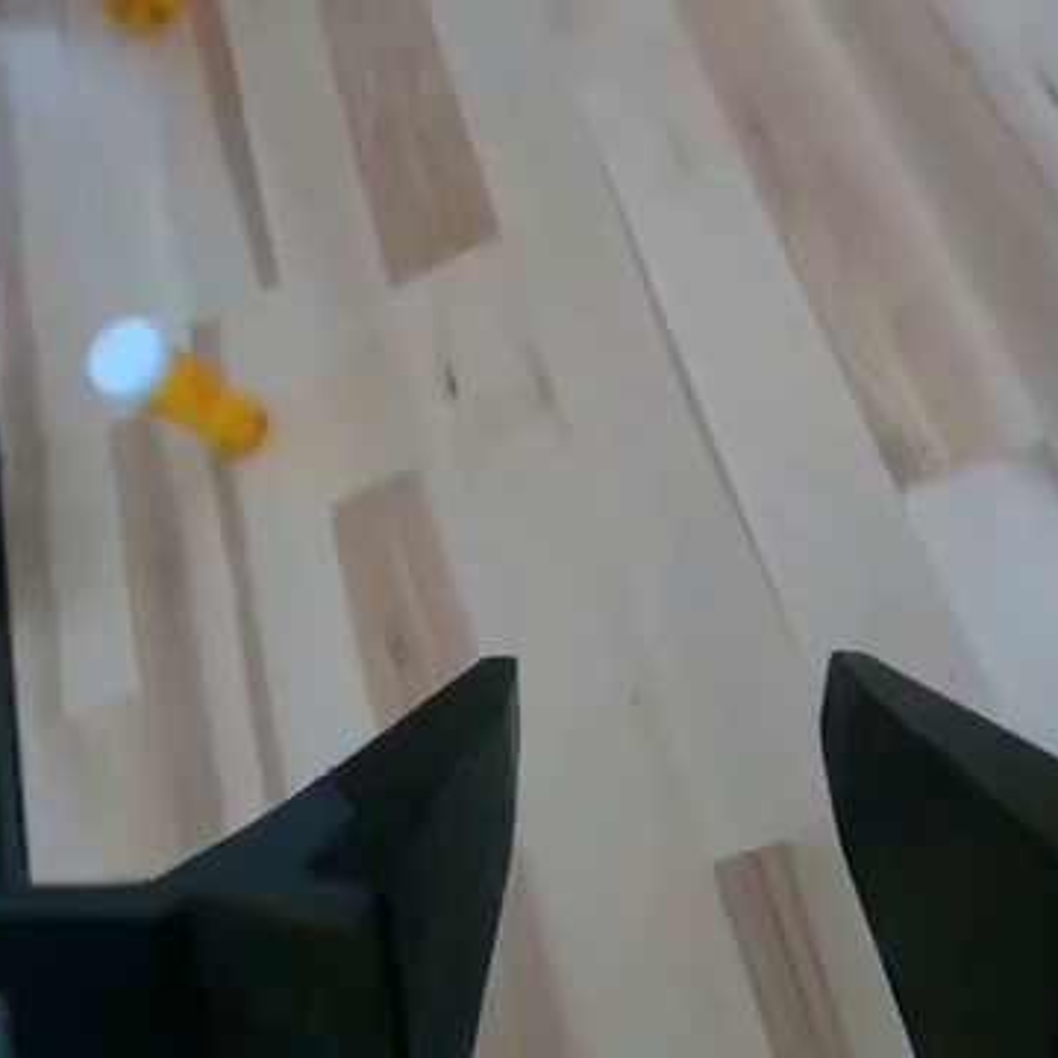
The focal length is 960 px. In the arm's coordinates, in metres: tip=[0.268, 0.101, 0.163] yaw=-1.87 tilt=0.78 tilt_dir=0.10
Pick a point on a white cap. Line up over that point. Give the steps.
White cap: at (124, 348)
Going straight down, the gripper lands at: (852, 802)
Gap right in the picture ≈ -0.204 m
Gap up in the picture ≈ 0.138 m
Picture right, in the arm's axes = (cos(yaw), sin(yaw)) = (cos(-1.87), sin(-1.87)) = (-0.295, -0.956)
Picture up, in the arm's axes = (-sin(yaw), cos(yaw)) = (0.956, -0.295)
Move = gap right × picture right + gap up × picture up = -0.204 × (-0.295, -0.956) + 0.138 × (0.956, -0.295) = (0.192, 0.154) m
Target = tip + move = (0.268, 0.101) + (0.192, 0.154) = (0.460, 0.255) m
Distance to move = √(0.192² + 0.154²) = 0.246 m
Lined up to begin with (within 0.02 m)? 0.246 ≥ 0.02, so no
